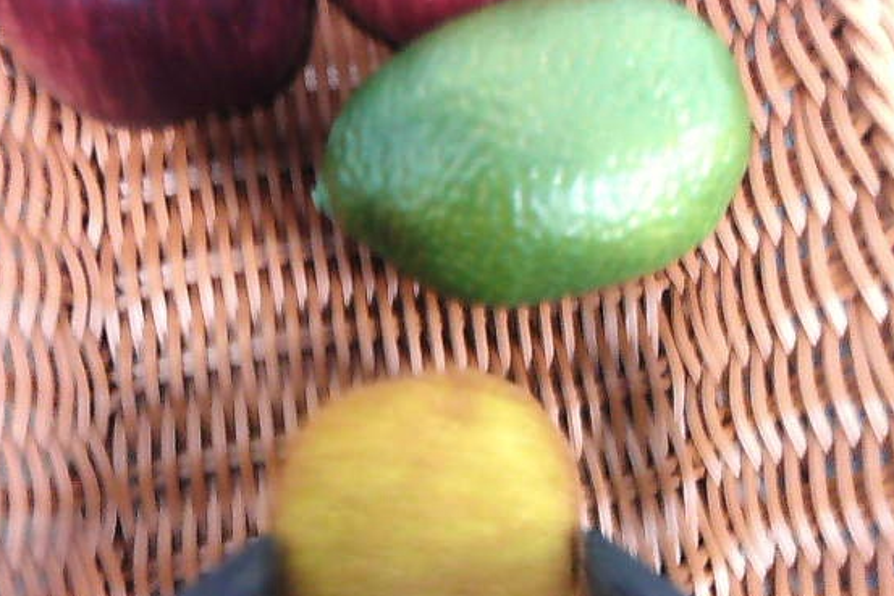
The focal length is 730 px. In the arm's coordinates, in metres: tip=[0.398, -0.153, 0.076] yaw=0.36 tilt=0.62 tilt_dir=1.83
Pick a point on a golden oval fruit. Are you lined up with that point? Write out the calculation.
Golden oval fruit: pixel (427, 553)
Going straight down, the gripper lands at: (436, 551)
Gap right in the picture ~ -0.002 m
Gap up in the picture ~ 0.000 m
Picture right, in the arm's axes = (cos(yaw), sin(yaw)) = (cos(0.36), sin(0.36)) = (0.936, 0.352)
Picture up, in the arm's axes = (-sin(yaw), cos(yaw)) = (-0.352, 0.936)
Move = gap right * picture right + gap up * picture up = -0.002 * (0.936, 0.352) + 0.000 * (-0.352, 0.936) = (-0.002, -0.001) m
Goal = tip + move = (0.398, -0.153) + (-0.002, -0.001) = (0.396, -0.154) m
Length of the move = sqrt((-0.002)**2 + (-0.001)**2) = 0.002 m
Lined up (within 0.02 m)? 0.002 < 0.02, so yes
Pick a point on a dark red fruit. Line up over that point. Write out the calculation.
Dark red fruit: pixel (146, 42)
Going straight down, the gripper lands at: (436, 551)
Gap right in the picture ~ -0.052 m
Gap up in the picture ~ 0.090 m
Picture right, in the arm's axes = (cos(yaw), sin(yaw)) = (cos(0.36), sin(0.36)) = (0.936, 0.352)
Picture up, in the arm's axes = (-sin(yaw), cos(yaw)) = (-0.352, 0.936)
Move = gap right * picture right + gap up * picture up = -0.052 * (0.936, 0.352) + 0.090 * (-0.352, 0.936) = (-0.080, 0.066) m
Goal = tip + move = (0.398, -0.153) + (-0.080, 0.066) = (0.318, -0.087) m
Length of the move = sqrt((-0.080)**2 + 0.066**2) = 0.104 m
Already lined up (within 0.02 m)? 0.104 >= 0.02, so no
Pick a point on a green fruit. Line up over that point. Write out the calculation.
Green fruit: pixel (540, 141)
Going straight down, the gripper lands at: (436, 551)
Gap right in the picture ~ 0.018 m
Gap up in the picture ~ 0.068 m
Picture right, in the arm's axes = (cos(yaw), sin(yaw)) = (cos(0.36), sin(0.36)) = (0.936, 0.352)
Picture up, in the arm's axes = (-sin(yaw), cos(yaw)) = (-0.352, 0.936)
Move = gap right * picture right + gap up * picture up = 0.018 * (0.936, 0.352) + 0.068 * (-0.352, 0.936) = (-0.007, 0.070) m
Goal = tip + move = (0.398, -0.153) + (-0.007, 0.070) = (0.391, -0.083) m
Length of the move = sqrt((-0.007)**2 + 0.070**2) = 0.070 m
Already lined up (within 0.02 m)? 0.070 >= 0.02, so no
